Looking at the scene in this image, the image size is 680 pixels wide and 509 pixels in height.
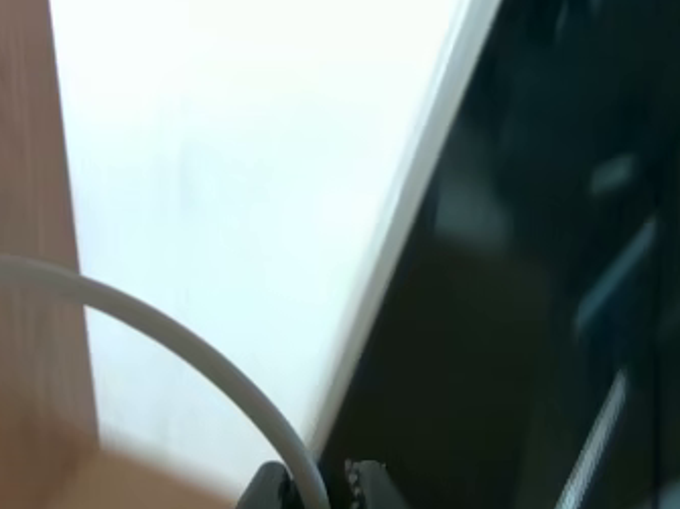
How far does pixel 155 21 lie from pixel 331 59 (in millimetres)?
162

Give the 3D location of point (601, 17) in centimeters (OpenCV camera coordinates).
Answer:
(67.1, -60.9, 170.9)

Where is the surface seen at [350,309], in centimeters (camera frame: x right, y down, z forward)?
(1.1, 6.3, 76.2)

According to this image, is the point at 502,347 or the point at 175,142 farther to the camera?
the point at 502,347

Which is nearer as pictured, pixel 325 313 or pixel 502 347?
pixel 325 313

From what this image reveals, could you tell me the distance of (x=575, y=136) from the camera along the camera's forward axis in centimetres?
193.5

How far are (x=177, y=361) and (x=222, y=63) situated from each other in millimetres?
509

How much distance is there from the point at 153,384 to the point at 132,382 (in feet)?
0.124

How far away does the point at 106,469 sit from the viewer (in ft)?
3.791

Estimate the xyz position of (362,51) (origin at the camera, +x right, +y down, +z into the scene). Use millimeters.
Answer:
(18, -166, 541)

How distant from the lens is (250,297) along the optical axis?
0.796 meters

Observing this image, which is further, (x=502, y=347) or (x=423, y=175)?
(x=502, y=347)

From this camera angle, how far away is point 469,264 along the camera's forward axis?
215.0 cm

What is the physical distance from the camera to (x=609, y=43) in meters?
1.746

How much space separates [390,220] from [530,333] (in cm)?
174.6

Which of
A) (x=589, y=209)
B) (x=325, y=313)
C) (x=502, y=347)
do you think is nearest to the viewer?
(x=325, y=313)

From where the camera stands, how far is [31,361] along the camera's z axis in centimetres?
83.1

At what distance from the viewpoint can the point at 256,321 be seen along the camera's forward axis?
0.829m

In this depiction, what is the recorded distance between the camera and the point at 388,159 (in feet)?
1.991

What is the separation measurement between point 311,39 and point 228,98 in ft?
0.351

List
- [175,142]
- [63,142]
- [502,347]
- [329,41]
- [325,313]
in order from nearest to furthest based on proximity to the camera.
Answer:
[329,41]
[175,142]
[63,142]
[325,313]
[502,347]

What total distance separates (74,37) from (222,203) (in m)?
0.215

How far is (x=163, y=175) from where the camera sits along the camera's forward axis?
70.1cm
